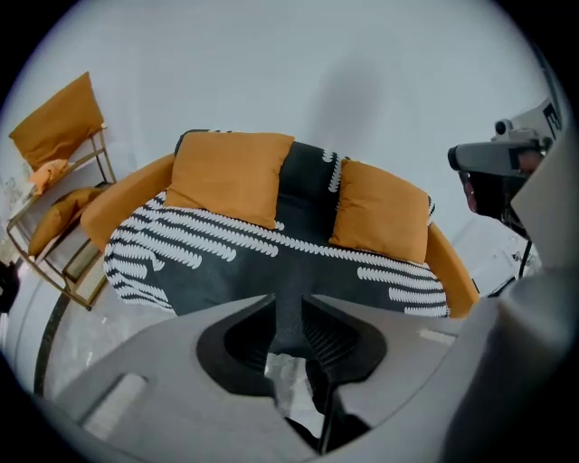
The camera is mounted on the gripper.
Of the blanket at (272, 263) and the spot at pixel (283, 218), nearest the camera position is the blanket at (272, 263).
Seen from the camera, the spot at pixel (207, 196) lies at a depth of 46 cm.
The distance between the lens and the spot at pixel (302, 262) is 44 cm.
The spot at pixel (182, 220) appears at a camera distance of 44 cm.
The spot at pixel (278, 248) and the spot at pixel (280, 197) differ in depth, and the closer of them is the spot at pixel (278, 248).
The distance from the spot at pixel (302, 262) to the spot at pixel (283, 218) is 22 cm.
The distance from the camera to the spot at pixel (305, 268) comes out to 43 cm.
